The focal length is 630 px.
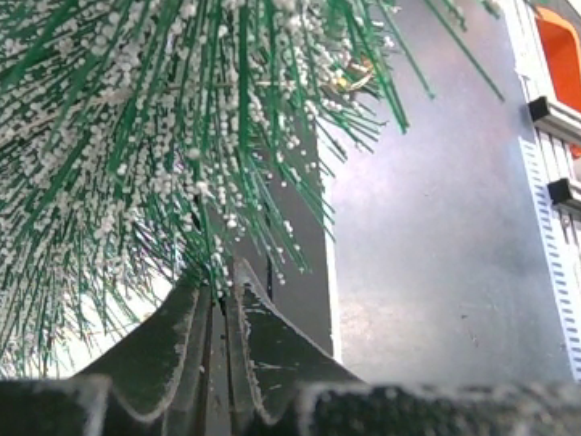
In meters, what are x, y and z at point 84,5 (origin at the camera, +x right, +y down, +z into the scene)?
(-0.037, -0.038, 0.108)

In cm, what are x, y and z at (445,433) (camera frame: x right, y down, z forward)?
(0.8, 1.1, 3.4)

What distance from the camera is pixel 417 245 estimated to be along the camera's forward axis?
24.44 inches

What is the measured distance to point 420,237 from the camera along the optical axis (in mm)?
628

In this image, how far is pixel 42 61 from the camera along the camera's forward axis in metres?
0.119

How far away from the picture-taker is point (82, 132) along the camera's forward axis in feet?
0.407

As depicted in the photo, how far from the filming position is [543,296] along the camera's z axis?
2.394ft

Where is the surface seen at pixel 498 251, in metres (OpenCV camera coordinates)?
(0.222, 0.036, 0.705)

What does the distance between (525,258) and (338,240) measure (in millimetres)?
287

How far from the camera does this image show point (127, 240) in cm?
14.8

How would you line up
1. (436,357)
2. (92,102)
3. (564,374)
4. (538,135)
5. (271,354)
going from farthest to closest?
(538,135) > (564,374) > (436,357) > (92,102) > (271,354)

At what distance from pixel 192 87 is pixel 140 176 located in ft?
0.087

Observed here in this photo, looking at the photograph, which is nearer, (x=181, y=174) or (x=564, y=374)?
(x=181, y=174)

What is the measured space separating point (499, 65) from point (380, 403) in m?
0.901

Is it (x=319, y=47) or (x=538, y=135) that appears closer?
(x=319, y=47)

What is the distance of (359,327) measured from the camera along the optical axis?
534 mm

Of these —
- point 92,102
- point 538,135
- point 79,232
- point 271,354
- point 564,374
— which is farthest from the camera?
point 538,135

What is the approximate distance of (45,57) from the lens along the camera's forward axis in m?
0.118

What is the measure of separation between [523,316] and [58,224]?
633mm

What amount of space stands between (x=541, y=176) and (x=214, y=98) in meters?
0.785

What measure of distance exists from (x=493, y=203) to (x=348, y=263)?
0.260 metres

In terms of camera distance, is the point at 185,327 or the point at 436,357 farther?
the point at 436,357

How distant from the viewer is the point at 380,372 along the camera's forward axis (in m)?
0.531
